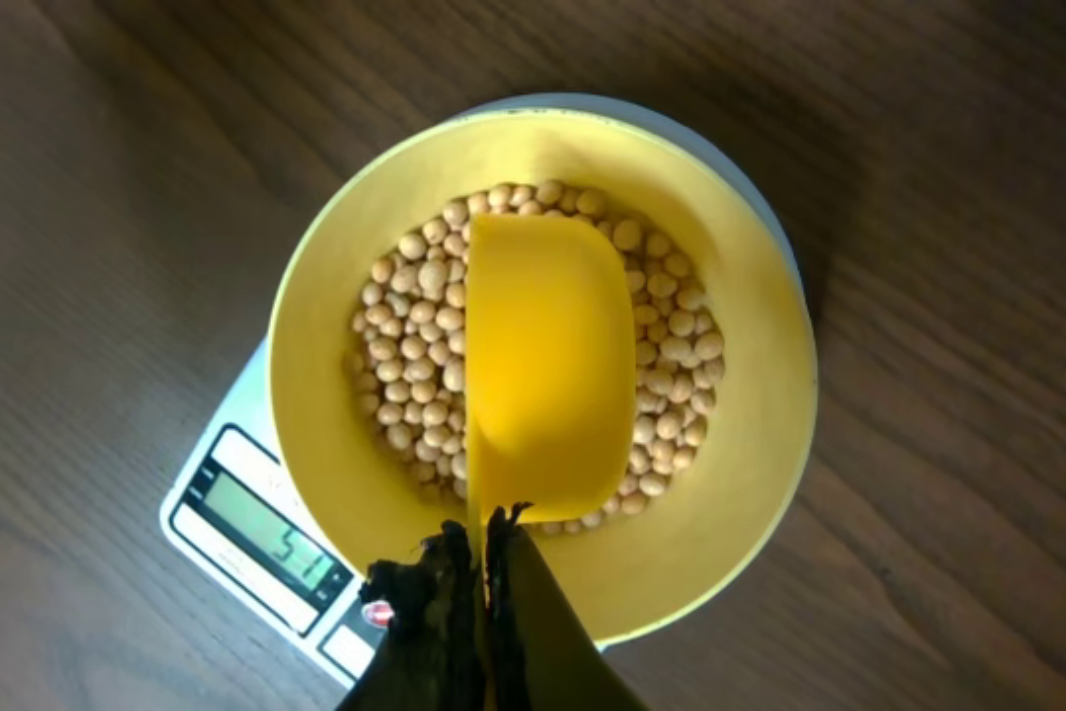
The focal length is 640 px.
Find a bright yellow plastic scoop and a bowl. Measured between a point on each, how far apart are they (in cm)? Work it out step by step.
Bright yellow plastic scoop: pixel (551, 362), depth ≈ 11.5 cm
Bowl: pixel (638, 569), depth ≈ 15.6 cm
Difference in the image plane ≈ 5.8 cm
Depth difference = 15.6 - 11.5 = 4.1 cm
Straight-line distance = √(difference in the image plane² + depth difference²) = √(5.8² + 4.1²) = 7.1 cm
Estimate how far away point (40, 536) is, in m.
0.270
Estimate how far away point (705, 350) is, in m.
0.162
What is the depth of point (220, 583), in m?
0.258
